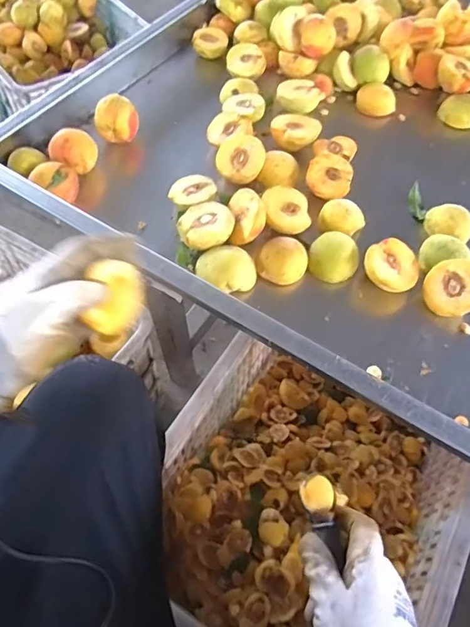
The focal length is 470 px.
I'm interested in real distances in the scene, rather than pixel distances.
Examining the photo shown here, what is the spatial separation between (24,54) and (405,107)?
870 millimetres

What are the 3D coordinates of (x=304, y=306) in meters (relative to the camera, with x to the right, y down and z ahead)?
(0.078, -0.007, 0.526)

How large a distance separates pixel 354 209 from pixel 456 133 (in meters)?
0.283

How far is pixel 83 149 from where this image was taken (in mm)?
594

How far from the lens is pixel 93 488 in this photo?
406mm

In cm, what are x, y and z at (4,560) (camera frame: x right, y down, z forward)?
(-18.3, 19.5, 36.8)

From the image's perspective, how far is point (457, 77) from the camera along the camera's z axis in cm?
68.8

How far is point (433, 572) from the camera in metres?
0.528

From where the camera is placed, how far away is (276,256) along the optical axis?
1.709 feet

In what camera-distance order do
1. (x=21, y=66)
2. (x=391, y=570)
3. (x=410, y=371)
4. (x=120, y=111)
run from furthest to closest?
(x=21, y=66)
(x=120, y=111)
(x=410, y=371)
(x=391, y=570)

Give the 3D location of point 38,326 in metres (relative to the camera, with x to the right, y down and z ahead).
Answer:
(-0.132, 0.009, 0.313)

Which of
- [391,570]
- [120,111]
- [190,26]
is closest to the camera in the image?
[391,570]

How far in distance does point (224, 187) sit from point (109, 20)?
81.7cm

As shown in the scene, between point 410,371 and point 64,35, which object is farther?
point 64,35

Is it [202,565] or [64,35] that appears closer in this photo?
[202,565]

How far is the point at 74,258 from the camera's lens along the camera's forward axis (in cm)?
35.7

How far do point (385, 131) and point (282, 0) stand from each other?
0.286m

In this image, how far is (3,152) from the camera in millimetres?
602

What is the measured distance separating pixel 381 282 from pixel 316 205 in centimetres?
16.1

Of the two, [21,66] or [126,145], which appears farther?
[21,66]

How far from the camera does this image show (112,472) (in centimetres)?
41.4

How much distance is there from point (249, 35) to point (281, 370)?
57.7 centimetres

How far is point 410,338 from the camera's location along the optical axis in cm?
50.0
